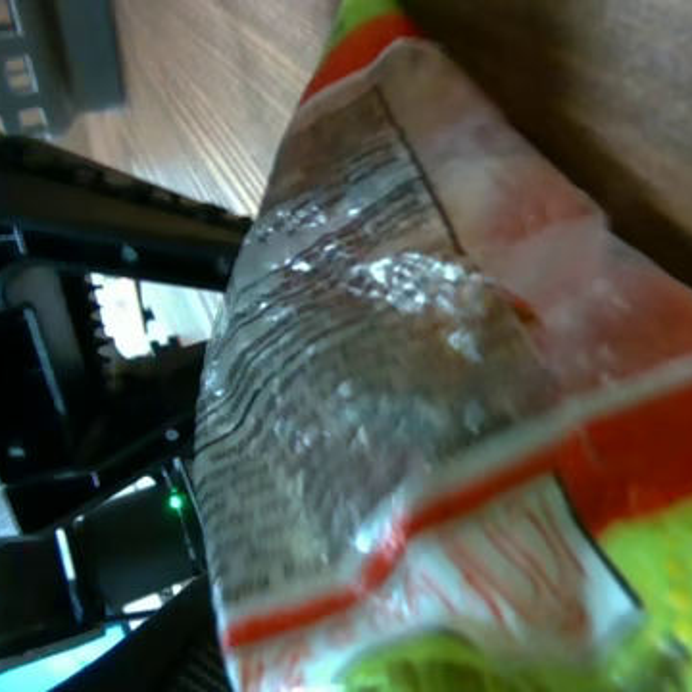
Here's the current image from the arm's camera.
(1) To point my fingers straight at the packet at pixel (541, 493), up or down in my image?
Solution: Up.
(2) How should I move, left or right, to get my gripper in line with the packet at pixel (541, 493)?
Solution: Right.
